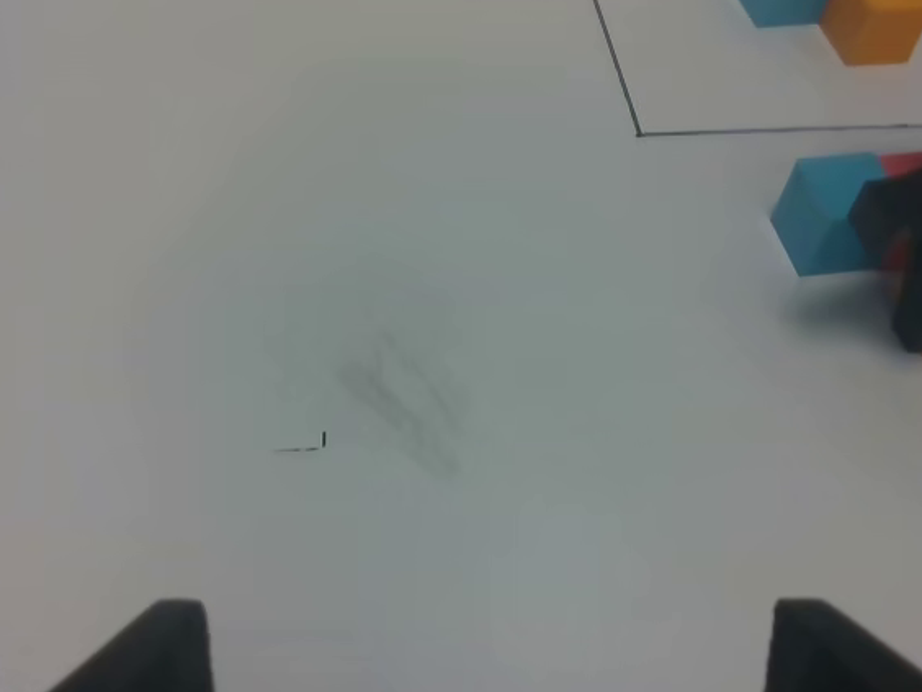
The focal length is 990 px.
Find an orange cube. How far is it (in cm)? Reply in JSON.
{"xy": [875, 28], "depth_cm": 53.4}
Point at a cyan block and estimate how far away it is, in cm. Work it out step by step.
Location: (810, 220)
Edges: (825, 158), (835, 272)
Apparent size = √((835 − 825)² + (272 − 158)²) = 114 px
Physical size ≈ 5.1 cm
Distance from the camera = focal length × physical size / apparent size = 990 × 5.1 / 114 = 44.3 cm
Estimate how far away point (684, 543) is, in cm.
37.5
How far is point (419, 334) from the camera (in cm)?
42.5
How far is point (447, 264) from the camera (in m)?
0.449
